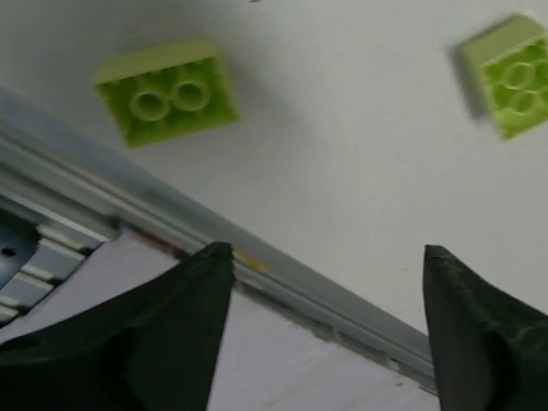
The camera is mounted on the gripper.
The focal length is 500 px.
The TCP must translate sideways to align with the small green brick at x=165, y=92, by 6.4cm to the left.
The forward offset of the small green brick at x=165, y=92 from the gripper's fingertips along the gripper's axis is 7.1cm.
